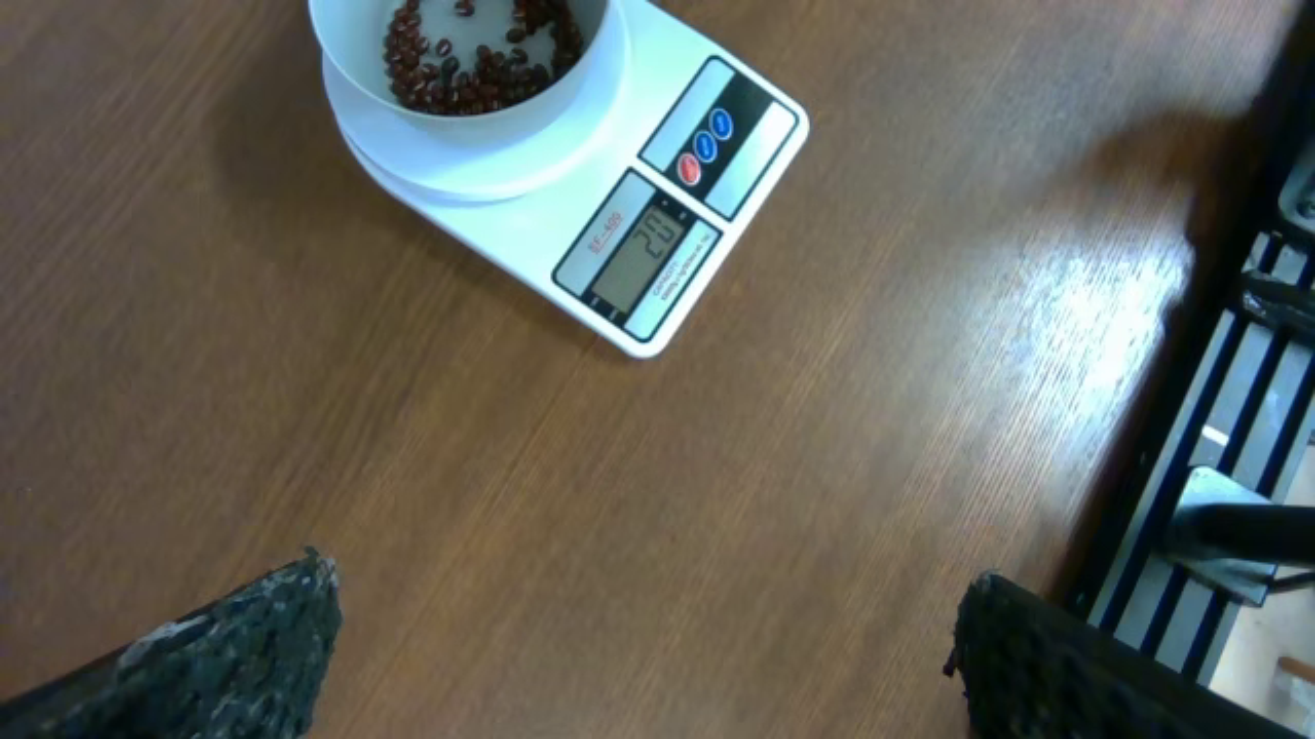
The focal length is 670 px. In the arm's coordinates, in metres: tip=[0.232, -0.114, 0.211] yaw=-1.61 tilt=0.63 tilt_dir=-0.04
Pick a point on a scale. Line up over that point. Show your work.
Scale: pixel (605, 204)
Going straight down, the gripper lands at: (655, 526)
Offset right in the picture ≈ -0.026 m
Offset up in the picture ≈ 0.150 m
Picture right, in the arm's axes = (cos(yaw), sin(yaw)) = (cos(-1.61), sin(-1.61)) = (-0.039, -0.999)
Picture up, in the arm's axes = (-sin(yaw), cos(yaw)) = (0.999, -0.039)
Move = offset right × picture right + offset up × picture up = -0.026 × (-0.039, -0.999) + 0.150 × (0.999, -0.039) = (0.151, 0.020) m
New position = tip + move = (0.232, -0.114) + (0.151, 0.020) = (0.383, -0.094) m
Distance to move = √(0.151² + 0.020²) = 0.152 m
Lined up before the move (within 0.02 m)? 0.152 ≥ 0.02, so no
